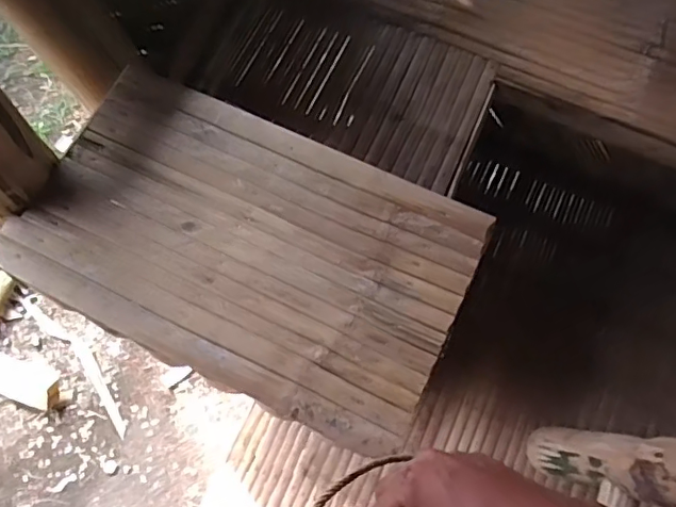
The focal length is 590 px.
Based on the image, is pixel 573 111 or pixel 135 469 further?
pixel 135 469

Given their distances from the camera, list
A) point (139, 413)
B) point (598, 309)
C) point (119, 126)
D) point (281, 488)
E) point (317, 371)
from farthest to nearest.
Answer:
point (139, 413)
point (598, 309)
point (281, 488)
point (119, 126)
point (317, 371)

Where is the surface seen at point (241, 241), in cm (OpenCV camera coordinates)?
(-10.1, -1.3, 60.8)

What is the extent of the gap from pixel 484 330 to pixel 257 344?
0.921m

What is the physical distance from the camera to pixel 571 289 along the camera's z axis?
56.03 inches

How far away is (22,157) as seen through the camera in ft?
1.828

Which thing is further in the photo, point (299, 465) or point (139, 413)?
point (139, 413)

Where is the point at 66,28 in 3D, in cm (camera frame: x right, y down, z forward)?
(-33.1, -27.5, 69.1)

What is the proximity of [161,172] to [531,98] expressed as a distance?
0.692m

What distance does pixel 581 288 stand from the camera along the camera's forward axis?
1.418 metres

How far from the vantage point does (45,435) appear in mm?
1539

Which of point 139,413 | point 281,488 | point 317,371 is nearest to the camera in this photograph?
point 317,371

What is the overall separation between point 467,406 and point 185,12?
0.959m

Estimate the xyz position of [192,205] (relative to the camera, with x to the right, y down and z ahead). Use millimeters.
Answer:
(-155, -51, 618)

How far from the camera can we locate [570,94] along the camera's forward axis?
1038 mm

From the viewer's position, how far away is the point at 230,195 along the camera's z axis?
622 mm

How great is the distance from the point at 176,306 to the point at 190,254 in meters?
0.057

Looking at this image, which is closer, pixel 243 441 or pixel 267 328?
pixel 267 328

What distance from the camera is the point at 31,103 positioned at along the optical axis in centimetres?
187.1

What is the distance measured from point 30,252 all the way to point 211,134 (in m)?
0.228

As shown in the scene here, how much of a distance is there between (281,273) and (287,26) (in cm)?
65.7

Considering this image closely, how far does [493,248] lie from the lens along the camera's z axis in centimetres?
143.8

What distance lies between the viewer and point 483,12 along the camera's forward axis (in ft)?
3.619
